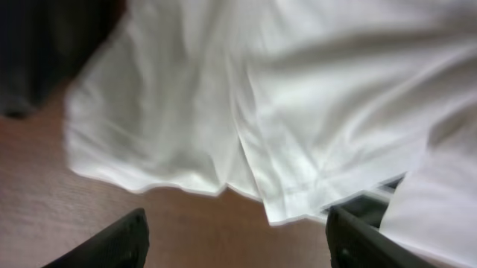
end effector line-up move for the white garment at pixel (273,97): 23 mm to the right, 24 mm up
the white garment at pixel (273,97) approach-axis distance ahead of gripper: 81 mm
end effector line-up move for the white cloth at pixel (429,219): 132 mm to the right, 53 mm down
